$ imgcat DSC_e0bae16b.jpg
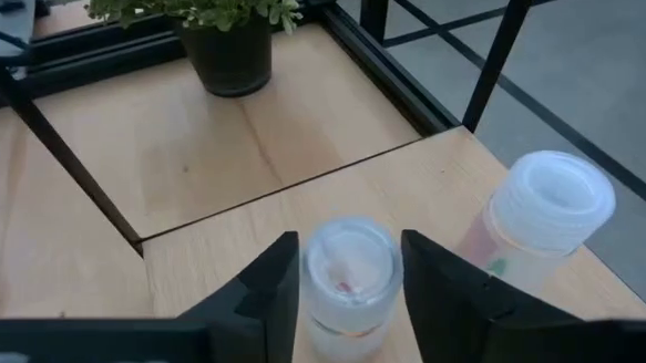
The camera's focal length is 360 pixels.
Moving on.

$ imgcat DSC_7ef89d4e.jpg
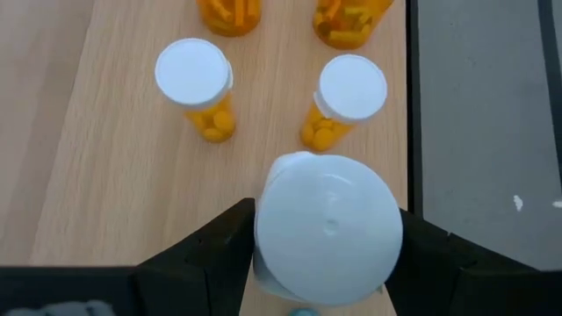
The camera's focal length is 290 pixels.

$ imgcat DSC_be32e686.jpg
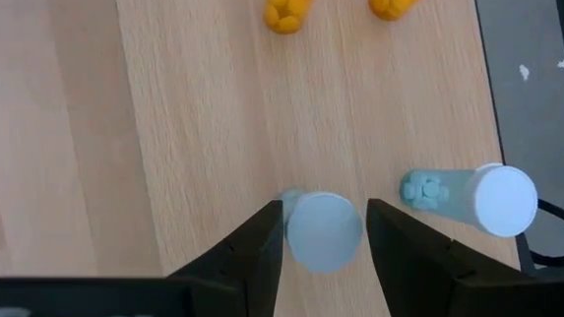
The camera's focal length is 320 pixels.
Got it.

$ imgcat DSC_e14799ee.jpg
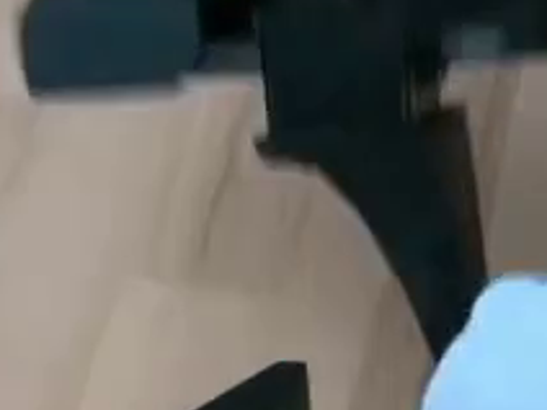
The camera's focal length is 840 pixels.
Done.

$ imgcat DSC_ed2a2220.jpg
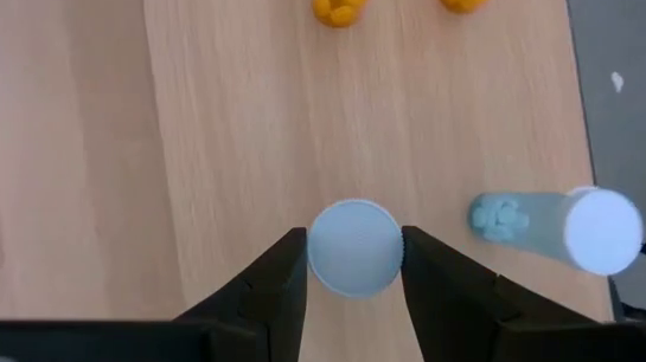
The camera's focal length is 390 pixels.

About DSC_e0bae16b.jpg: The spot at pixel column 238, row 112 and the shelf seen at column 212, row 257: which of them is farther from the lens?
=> the spot at pixel column 238, row 112
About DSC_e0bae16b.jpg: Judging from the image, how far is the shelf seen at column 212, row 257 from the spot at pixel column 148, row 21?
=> 291 mm
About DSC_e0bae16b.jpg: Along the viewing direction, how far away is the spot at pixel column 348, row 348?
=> 128 mm
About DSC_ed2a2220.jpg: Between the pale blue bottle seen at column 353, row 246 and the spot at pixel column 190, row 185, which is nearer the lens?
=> the pale blue bottle seen at column 353, row 246
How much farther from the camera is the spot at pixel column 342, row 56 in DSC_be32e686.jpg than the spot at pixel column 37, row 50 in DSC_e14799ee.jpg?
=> 28 mm
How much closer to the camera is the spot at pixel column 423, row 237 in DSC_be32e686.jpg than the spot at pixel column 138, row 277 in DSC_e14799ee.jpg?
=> 157 mm
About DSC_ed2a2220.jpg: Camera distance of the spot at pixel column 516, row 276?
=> 183 mm
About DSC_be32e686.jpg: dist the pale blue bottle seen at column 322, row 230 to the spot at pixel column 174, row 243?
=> 90 mm
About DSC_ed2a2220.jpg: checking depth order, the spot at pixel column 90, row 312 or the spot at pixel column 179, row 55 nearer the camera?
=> the spot at pixel column 179, row 55
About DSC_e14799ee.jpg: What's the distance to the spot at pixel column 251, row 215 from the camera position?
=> 225 mm
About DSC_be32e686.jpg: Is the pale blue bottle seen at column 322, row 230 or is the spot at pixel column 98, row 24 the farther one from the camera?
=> the spot at pixel column 98, row 24
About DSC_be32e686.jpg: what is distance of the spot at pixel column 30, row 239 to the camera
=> 196 mm
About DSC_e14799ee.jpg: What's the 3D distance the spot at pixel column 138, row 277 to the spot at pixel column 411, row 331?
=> 76 mm
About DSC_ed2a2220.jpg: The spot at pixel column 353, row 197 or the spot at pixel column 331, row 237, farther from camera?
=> the spot at pixel column 353, row 197
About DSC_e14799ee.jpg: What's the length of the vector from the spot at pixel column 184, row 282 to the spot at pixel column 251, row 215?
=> 25 mm
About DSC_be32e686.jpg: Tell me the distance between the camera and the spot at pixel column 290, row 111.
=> 169 mm
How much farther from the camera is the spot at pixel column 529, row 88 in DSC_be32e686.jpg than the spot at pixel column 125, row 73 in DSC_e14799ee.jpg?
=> 955 mm
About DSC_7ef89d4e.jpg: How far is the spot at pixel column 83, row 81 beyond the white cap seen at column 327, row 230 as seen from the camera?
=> 85 mm
